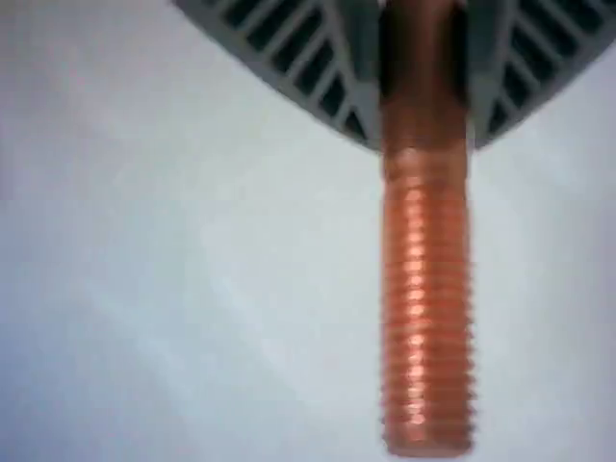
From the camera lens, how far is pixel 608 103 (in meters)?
0.166

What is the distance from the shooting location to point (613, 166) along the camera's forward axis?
0.581 ft

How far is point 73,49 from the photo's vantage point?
0.505 feet

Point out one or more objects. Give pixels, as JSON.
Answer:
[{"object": "copper bolt", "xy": [425, 288]}]

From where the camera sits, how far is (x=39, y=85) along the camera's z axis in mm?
159

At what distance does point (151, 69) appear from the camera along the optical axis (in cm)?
15.8

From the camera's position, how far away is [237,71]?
15.9 cm
